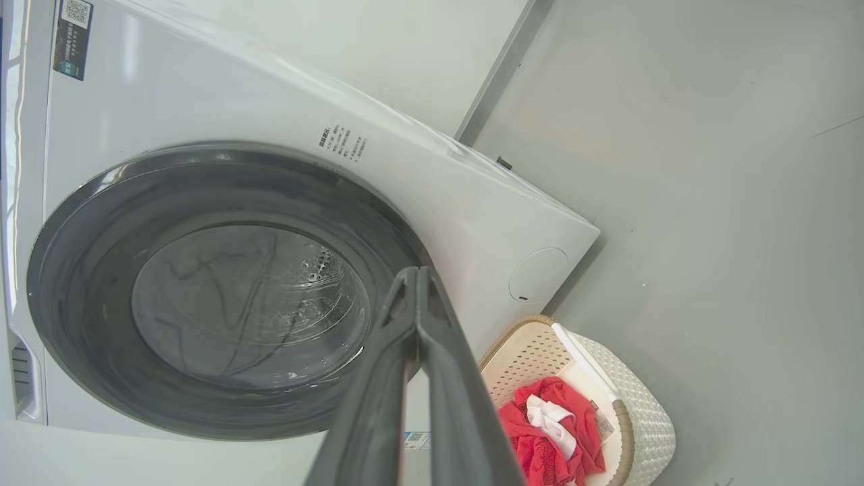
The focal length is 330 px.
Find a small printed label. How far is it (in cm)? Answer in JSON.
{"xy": [340, 140], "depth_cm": 35.9}
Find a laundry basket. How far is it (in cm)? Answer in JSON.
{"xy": [538, 352], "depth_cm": 52.3}
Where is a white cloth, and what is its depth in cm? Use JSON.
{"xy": [547, 414], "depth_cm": 48.3}
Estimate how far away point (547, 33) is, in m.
0.90
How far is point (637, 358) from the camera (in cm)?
46.7
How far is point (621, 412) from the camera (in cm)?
31.9
